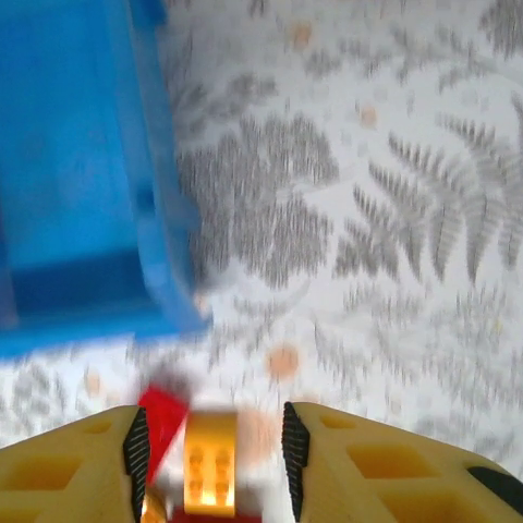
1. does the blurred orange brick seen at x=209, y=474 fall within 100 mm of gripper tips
no
